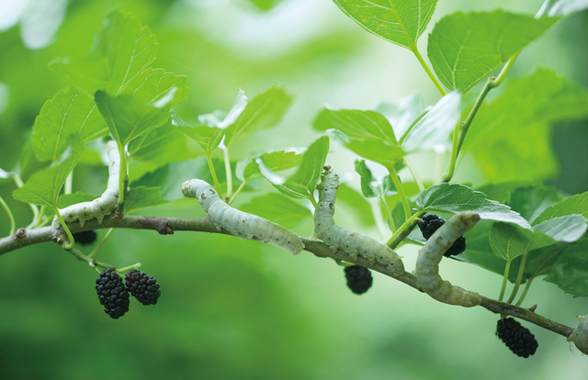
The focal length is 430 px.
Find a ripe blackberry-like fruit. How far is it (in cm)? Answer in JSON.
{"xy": [112, 294], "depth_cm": 19.9}
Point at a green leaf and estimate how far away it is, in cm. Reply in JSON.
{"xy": [479, 44], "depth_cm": 18.5}
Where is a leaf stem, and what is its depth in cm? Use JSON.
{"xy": [122, 179], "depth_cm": 20.8}
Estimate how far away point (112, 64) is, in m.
0.17
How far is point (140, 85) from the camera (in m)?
0.19
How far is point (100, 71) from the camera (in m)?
0.17
